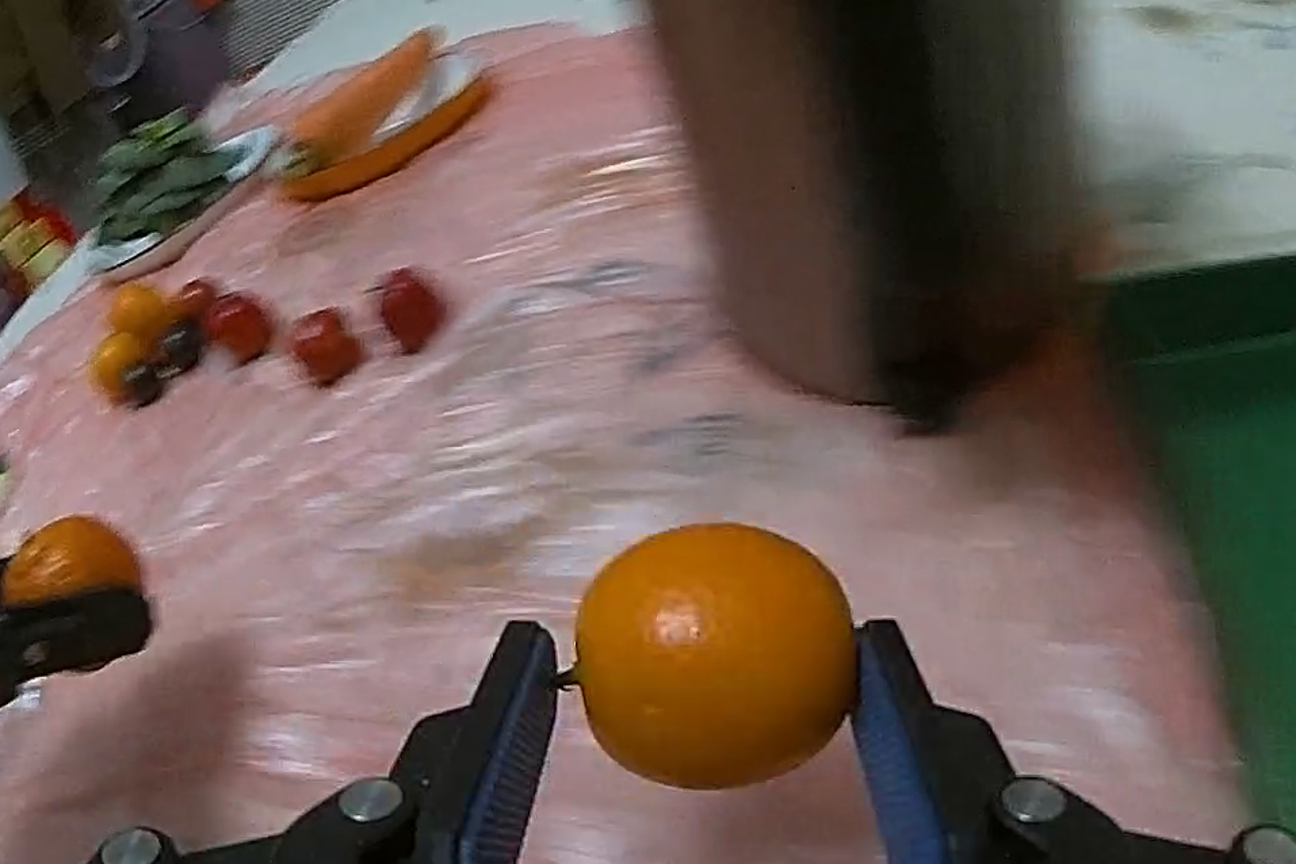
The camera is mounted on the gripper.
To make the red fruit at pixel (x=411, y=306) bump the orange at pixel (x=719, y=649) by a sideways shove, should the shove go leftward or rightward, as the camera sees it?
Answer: Rightward.
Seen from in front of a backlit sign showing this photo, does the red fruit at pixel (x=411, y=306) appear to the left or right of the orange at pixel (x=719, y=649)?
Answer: Left.
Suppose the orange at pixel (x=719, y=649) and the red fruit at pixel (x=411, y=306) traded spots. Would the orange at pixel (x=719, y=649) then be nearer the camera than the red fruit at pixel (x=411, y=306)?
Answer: No.
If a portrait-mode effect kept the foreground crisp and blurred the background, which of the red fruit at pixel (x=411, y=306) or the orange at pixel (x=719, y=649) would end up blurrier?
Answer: The red fruit.
